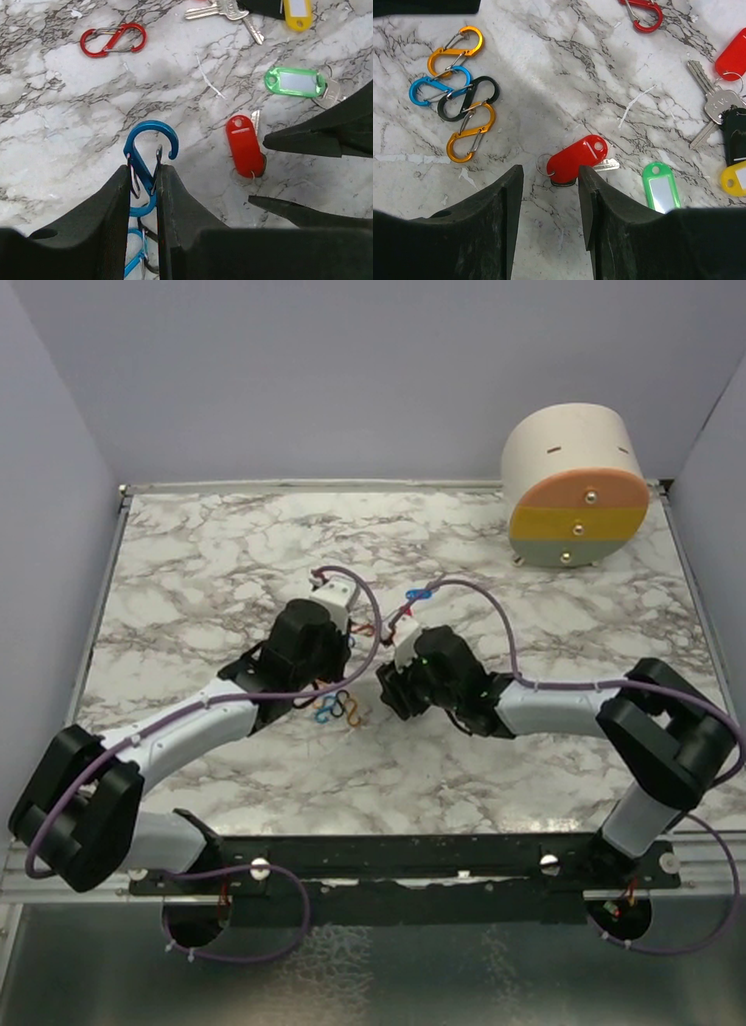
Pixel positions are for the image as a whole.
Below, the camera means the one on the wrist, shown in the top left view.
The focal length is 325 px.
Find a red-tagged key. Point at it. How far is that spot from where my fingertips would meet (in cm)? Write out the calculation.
Where the fingertips would meet: at (144, 172), depth ≈ 14.9 cm
Red-tagged key: at (244, 146), depth ≈ 24.6 cm
Ahead = object depth - fingertip depth = 24.6 - 14.9 = 9.7 cm
Right of the fingertips ≈ 7.1 cm
Down from the fingertips ≈ -0.8 cm
Straight-line distance = √(ahead² + right² + down²) = √(9.7² + 7.1² + (-0.8)²) = 12.0 cm
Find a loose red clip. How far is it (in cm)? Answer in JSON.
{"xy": [113, 40], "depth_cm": 24.6}
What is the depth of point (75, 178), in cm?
23.9
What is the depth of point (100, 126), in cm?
24.4
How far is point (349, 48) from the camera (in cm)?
26.9
